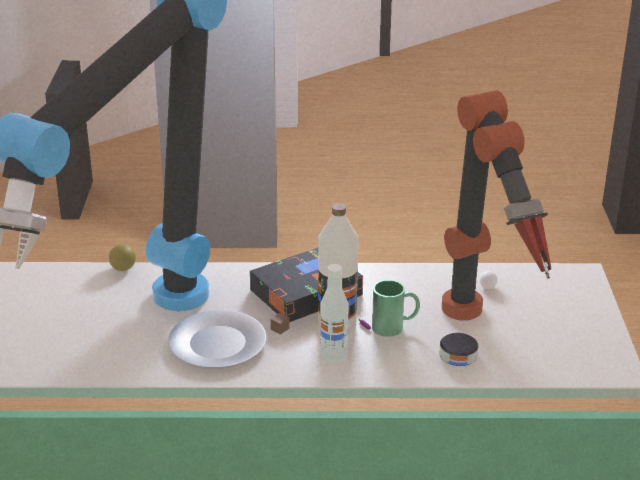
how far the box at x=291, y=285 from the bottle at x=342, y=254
Estimated: 0.8 ft.

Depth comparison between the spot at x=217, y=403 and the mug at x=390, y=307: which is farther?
My answer is the spot at x=217, y=403.

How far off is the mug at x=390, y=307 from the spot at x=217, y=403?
It comes to 3.4 ft.

